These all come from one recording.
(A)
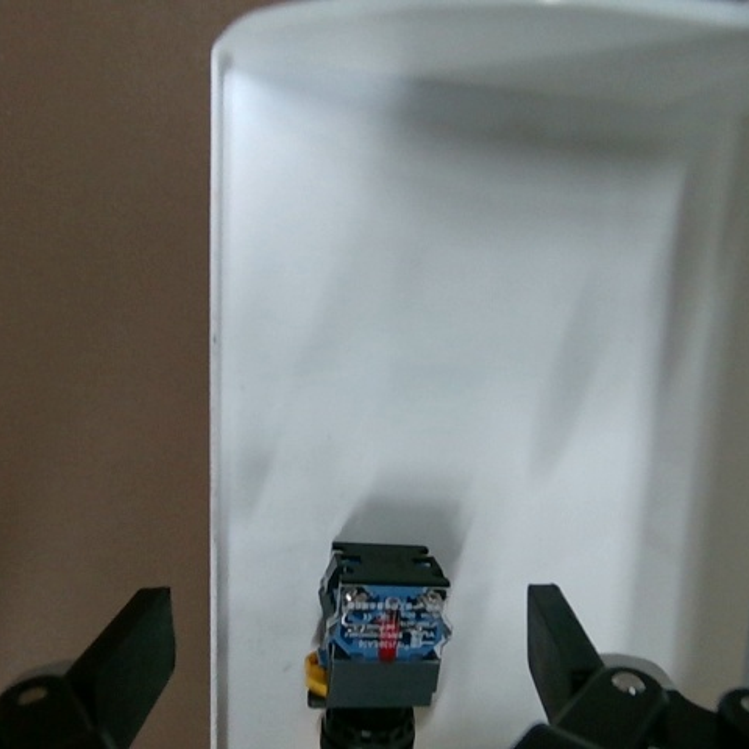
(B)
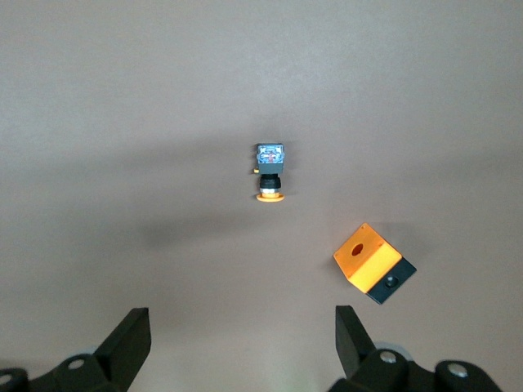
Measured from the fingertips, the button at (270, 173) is 27.8 centimetres away.
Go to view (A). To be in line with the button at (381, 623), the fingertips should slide 0.9 centimetres to the right.
